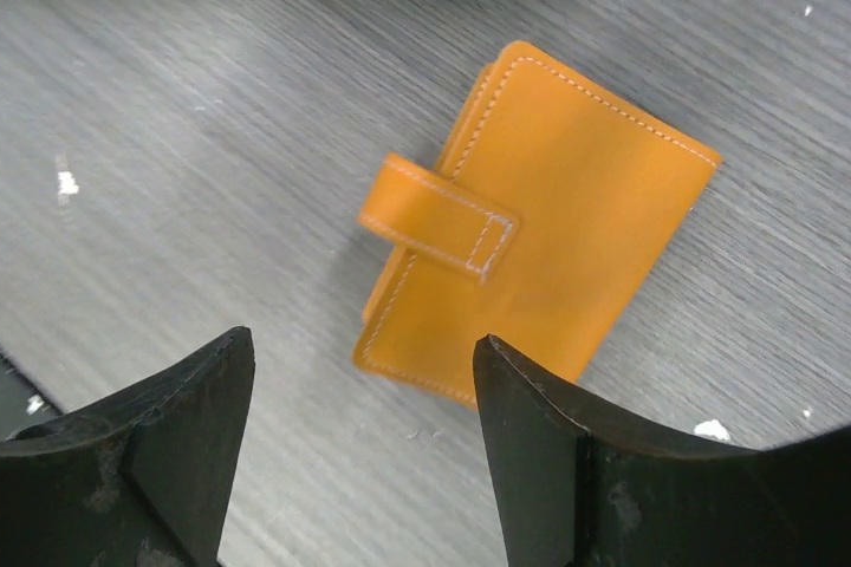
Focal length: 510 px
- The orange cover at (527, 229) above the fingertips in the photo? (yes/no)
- Yes.
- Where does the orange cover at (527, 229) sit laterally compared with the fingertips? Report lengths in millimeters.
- From here, 48mm to the right.
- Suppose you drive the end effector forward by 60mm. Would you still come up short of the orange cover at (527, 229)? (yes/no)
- No
